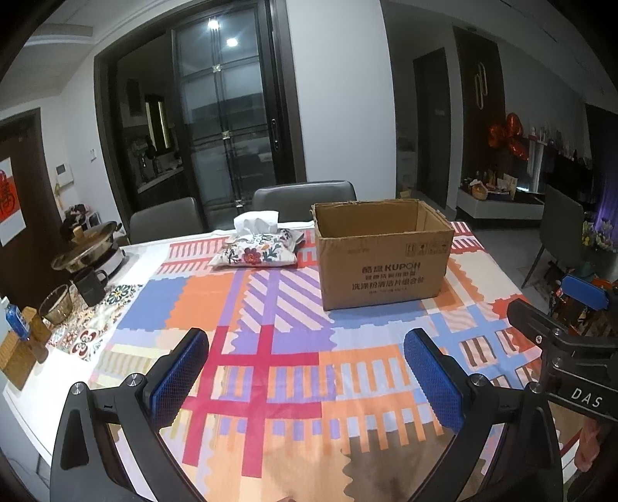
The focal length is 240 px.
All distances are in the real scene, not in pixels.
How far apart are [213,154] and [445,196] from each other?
105.54 inches

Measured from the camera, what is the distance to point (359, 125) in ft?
4.132

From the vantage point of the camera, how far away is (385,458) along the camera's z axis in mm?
201

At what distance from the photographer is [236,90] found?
3.973ft

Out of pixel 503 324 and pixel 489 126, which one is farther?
pixel 489 126

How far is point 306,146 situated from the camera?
4.397 ft

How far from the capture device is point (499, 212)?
1870 millimetres

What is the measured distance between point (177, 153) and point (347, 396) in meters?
3.929

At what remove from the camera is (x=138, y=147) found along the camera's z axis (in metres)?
2.192

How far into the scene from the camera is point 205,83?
45.45 inches

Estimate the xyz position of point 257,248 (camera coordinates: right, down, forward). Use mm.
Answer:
(-116, -34, 554)

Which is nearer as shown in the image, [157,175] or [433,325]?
[433,325]

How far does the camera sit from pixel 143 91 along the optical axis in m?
1.790

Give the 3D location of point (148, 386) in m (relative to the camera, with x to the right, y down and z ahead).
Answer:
(-0.055, 0.043, 0.061)

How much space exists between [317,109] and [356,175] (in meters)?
0.496

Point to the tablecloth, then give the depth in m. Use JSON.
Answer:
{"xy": [270, 309], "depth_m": 0.450}

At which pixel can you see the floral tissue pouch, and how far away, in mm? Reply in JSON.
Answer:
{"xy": [257, 251], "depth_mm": 552}

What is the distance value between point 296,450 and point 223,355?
20.0 cm

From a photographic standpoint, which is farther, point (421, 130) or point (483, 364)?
point (421, 130)
